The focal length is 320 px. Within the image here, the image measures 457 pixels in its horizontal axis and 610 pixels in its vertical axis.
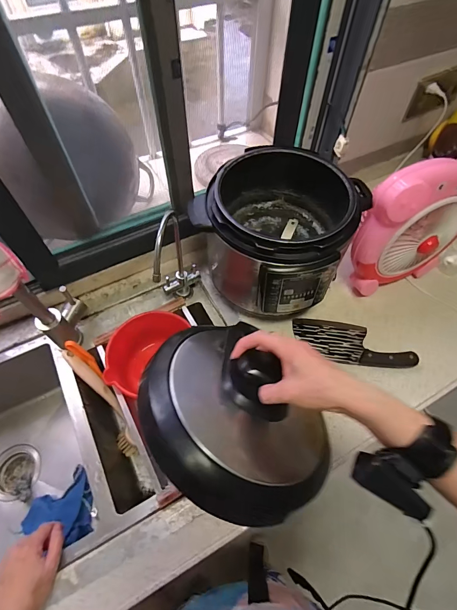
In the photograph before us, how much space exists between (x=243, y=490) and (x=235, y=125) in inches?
40.07

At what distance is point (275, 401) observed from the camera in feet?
1.11

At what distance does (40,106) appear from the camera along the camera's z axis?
47.0 centimetres

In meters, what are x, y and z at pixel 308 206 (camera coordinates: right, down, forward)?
(0.174, -0.212, 0.694)

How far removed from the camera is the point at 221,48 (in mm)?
832

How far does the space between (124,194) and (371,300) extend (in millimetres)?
605

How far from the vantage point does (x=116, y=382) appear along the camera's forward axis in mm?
584

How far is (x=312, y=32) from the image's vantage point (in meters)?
0.53

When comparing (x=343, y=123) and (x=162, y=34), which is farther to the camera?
(x=343, y=123)

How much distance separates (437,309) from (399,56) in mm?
546

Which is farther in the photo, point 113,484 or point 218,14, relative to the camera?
point 218,14

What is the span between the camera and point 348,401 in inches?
12.13

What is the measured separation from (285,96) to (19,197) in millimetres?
557

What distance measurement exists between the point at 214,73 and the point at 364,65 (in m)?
0.42

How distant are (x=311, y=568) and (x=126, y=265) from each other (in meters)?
1.21

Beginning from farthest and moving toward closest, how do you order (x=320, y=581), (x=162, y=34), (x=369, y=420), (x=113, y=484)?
(x=320, y=581)
(x=113, y=484)
(x=162, y=34)
(x=369, y=420)

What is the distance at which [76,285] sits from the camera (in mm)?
687

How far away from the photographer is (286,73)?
57.3 centimetres

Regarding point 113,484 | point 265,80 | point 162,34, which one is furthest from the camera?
point 265,80

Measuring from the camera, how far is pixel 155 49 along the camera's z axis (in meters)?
0.46

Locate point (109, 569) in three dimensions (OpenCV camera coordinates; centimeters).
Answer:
(-17.5, 39.1, 47.4)

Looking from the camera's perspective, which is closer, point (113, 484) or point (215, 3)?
point (113, 484)

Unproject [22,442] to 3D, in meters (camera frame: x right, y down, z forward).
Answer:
(-0.478, 0.319, 0.743)
